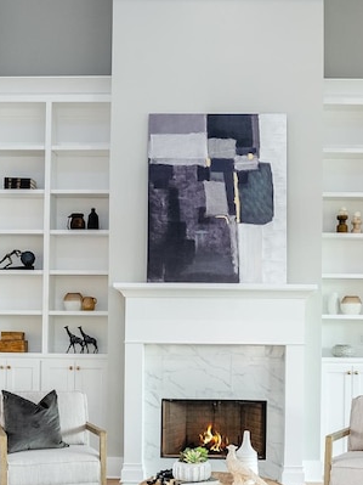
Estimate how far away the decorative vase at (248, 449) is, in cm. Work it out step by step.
Edges: (243, 432), (257, 474)
True span ≈ 24.4 cm
Span in the image = sqrt((257 - 243)^2 + (474 - 432)^2) = 44 px
Focal length ≈ 680 px
Distance from the camera = focal length * true span / span in the image = 680 * 24.4 / 44 = 377.1 cm
